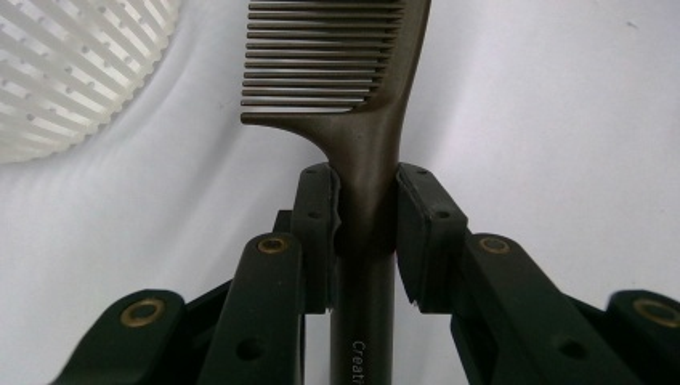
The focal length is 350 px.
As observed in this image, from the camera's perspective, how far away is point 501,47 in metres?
0.15

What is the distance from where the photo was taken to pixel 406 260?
0.296ft

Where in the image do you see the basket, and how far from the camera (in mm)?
[71,68], 109 mm

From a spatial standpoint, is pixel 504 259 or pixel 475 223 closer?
pixel 504 259

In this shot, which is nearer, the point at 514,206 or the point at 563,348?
the point at 563,348

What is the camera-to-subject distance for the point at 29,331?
0.13m

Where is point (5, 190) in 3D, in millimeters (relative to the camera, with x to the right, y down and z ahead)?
(-131, -1, 135)

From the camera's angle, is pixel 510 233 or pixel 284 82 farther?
pixel 510 233

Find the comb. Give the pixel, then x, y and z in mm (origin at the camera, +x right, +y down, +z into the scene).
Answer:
(364, 170), at (7, -6, 97)

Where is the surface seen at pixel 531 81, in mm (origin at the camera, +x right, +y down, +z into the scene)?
(83, -49, 150)

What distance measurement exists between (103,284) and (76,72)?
77mm

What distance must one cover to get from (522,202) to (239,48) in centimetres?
13.4

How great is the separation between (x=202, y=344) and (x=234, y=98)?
106mm

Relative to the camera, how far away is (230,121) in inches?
5.62

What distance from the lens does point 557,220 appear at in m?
0.14

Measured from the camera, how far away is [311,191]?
0.09 meters

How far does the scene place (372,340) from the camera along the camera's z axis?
0.308 ft

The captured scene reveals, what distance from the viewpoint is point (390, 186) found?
0.326 feet

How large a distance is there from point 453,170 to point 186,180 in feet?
0.35
